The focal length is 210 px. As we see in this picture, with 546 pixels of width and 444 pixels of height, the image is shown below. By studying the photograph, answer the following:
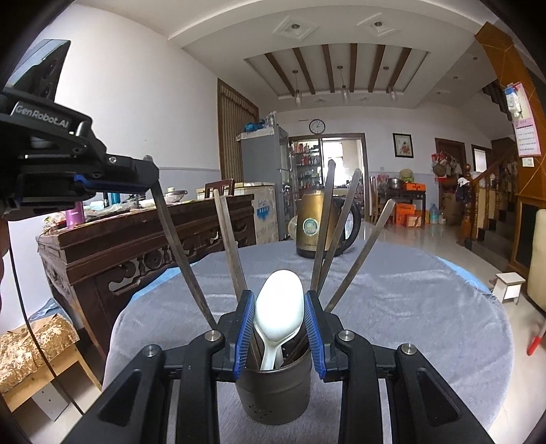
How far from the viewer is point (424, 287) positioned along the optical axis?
374 mm

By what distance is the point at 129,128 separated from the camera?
1.199 meters

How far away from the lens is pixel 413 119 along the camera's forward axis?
11.443 ft

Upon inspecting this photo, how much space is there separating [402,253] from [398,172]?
4405mm

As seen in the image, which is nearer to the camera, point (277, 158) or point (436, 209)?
point (277, 158)

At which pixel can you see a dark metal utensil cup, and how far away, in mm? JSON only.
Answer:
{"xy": [275, 388], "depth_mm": 132}

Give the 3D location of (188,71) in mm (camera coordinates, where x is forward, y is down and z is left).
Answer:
(1708, -2011, 1042)

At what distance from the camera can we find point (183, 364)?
60mm

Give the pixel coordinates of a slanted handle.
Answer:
(181, 249)

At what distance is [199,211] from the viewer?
2.363 ft

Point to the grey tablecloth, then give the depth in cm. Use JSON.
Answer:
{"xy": [392, 307], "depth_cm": 33.0}

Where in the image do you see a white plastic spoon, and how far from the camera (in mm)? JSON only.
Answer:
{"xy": [280, 307], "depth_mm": 124}

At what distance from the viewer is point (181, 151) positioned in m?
1.870

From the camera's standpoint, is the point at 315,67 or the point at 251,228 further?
the point at 315,67

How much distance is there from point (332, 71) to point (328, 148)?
6.776ft

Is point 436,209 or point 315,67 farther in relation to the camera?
point 436,209

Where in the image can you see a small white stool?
[509, 285]

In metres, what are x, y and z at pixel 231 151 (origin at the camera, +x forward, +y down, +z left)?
(2.842, -1.323, 0.666)

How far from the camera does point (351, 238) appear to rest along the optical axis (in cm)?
61.8

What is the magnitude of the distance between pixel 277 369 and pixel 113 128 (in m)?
1.800

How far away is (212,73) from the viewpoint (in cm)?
214.7

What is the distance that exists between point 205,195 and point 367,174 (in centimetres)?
383.5
